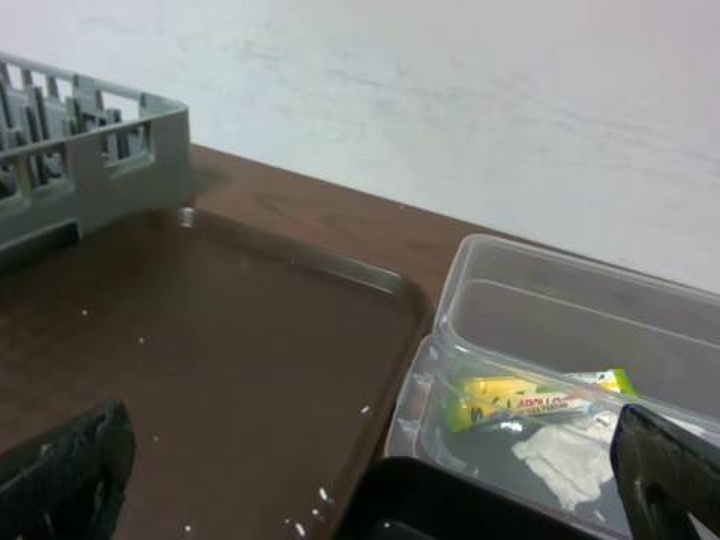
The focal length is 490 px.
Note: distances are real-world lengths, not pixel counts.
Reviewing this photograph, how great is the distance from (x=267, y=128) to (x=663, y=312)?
517 mm

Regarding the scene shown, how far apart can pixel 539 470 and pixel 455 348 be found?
11.1 centimetres

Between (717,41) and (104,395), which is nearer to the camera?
(104,395)

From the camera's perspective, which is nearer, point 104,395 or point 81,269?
point 104,395

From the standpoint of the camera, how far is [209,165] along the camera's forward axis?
641 millimetres

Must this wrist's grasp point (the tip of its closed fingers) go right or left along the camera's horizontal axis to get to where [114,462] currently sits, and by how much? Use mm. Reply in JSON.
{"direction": "left", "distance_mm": 46}

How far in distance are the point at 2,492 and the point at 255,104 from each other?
64.0cm

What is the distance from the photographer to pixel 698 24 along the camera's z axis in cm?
45.2

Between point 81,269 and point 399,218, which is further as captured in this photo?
point 399,218

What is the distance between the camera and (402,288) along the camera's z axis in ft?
1.453

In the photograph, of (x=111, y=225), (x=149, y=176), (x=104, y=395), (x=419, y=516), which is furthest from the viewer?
(x=149, y=176)

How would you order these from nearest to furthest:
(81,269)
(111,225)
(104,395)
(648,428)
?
(648,428), (104,395), (81,269), (111,225)

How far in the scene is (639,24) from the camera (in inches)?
18.41

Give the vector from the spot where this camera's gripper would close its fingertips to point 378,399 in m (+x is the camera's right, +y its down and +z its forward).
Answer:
(0.012, 0.054, 0.236)

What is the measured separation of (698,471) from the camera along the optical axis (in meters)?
0.071

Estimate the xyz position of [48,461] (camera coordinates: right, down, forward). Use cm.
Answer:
(-4.7, 2.9, 7.3)

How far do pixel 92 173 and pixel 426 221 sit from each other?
36.0 centimetres

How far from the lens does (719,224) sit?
0.517 meters

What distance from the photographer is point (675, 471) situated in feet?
0.247

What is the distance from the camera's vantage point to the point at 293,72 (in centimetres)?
61.1

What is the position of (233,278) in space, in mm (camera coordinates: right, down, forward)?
(-111, 7, 428)

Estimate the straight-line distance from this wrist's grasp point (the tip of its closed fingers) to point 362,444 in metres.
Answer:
0.213

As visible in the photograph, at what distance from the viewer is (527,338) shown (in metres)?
0.359

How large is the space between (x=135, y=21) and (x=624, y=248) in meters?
0.694

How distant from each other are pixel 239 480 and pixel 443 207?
43.7 cm

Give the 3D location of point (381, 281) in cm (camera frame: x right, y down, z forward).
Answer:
(2.0, 1.0, 44.8)

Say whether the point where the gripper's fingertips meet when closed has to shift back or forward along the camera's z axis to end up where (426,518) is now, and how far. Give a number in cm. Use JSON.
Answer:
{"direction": "forward", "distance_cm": 16.3}
